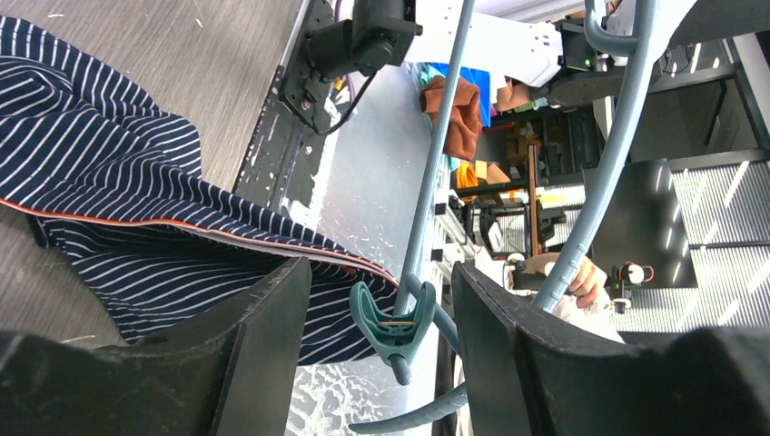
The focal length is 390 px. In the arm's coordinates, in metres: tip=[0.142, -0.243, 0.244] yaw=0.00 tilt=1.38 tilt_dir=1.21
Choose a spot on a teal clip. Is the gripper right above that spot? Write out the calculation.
Teal clip: pixel (394, 333)
Spot straight below the gripper: (69, 295)
Error right in the image: about 0.010 m
Error up in the image: about -0.024 m
Image right, in the arm's axes = (cos(yaw), sin(yaw)) = (cos(0.00), sin(0.00)) = (1.000, 0.000)
Image up, in the arm's axes = (-sin(yaw), cos(yaw)) = (0.000, 1.000)
Move = error right * image right + error up * image up = 0.010 * (1.000, 0.000) + (-0.024) * (0.000, 1.000) = (0.010, -0.024) m
Target = tip + move = (0.142, -0.243) + (0.010, -0.024) = (0.152, -0.267) m
Distance to move = sqrt(0.010^2 + (-0.024)^2) = 0.026 m
Lined up (within 0.02 m)? 0.026 >= 0.02, so no
